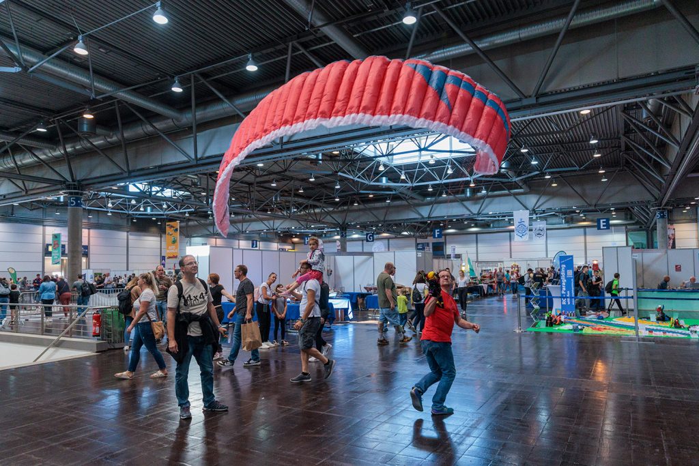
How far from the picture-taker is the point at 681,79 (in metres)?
8.88

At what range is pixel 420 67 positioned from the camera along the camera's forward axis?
3.97m

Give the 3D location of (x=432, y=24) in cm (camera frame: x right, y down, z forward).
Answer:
(180, -455, 1047)

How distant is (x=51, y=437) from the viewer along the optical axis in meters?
5.17

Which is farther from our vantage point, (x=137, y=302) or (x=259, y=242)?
(x=259, y=242)

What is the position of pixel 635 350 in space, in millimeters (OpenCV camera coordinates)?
(5998, 2465, 10102)

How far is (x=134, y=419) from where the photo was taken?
18.8ft

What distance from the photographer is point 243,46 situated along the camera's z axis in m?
11.1

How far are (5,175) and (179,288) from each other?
16.6 m

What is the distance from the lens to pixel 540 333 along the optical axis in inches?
511

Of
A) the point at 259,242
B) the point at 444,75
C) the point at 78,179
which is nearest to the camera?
the point at 444,75

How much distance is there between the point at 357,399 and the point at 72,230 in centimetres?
1732

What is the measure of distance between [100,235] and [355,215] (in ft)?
74.8

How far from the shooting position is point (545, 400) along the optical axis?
6.34 meters

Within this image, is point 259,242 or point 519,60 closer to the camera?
point 519,60

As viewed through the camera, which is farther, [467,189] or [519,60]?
[467,189]

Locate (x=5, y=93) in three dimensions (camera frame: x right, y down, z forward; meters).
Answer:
(-10.10, -4.09, 14.14)

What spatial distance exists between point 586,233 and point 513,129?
27.7m

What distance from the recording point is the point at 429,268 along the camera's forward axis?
78.1ft

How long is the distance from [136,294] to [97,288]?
17691 millimetres

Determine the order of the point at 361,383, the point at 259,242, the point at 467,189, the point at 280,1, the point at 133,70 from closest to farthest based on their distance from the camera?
the point at 361,383, the point at 280,1, the point at 133,70, the point at 467,189, the point at 259,242

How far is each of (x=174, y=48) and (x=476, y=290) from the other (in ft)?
82.2

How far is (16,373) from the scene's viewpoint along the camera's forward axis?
8.72 m
